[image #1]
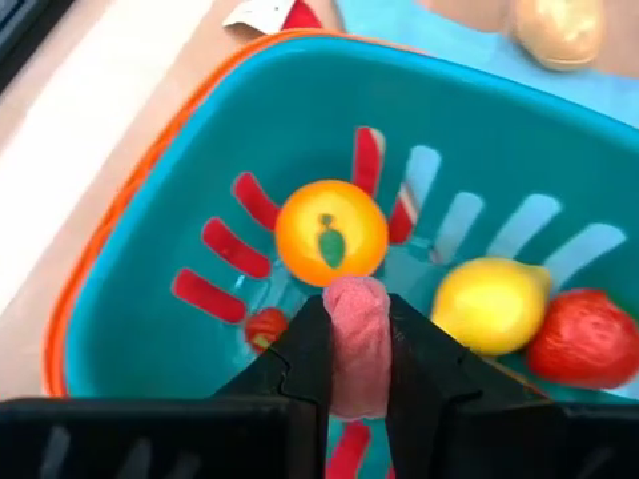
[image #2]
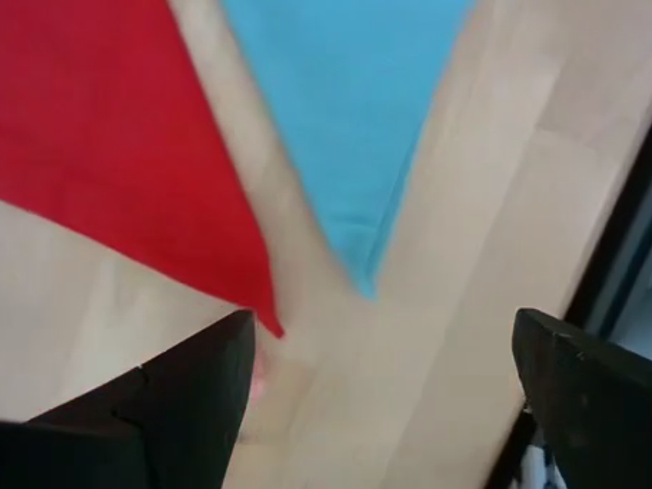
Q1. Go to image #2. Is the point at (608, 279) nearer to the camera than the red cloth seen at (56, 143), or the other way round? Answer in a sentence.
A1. From the camera's viewpoint, the closer of the red cloth seen at (56, 143) and the point at (608, 279) is the red cloth seen at (56, 143).

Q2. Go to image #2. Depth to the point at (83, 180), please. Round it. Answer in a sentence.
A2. The camera is separated from the point at (83, 180) by 6 inches.

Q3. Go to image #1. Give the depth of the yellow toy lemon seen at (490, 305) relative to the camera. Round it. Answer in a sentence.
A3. The yellow toy lemon seen at (490, 305) sits 7 inches from the camera.

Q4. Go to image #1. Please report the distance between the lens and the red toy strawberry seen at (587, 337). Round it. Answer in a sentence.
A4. The z-distance from the camera to the red toy strawberry seen at (587, 337) is 7 inches.

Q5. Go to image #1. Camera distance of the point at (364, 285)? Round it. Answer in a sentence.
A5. In camera coordinates, the point at (364, 285) has a depth of 4 inches.

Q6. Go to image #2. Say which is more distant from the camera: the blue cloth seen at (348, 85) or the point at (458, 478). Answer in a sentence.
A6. Of the blue cloth seen at (348, 85) and the point at (458, 478), the one sitting further away is the point at (458, 478).

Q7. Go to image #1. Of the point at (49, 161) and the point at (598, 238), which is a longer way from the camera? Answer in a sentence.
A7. Seen from the camera, of the point at (49, 161) and the point at (598, 238) the further one is the point at (49, 161).

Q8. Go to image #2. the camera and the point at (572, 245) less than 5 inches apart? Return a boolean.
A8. false

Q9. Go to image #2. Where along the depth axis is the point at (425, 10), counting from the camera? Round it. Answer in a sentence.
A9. The point at (425, 10) sits 7 inches from the camera.

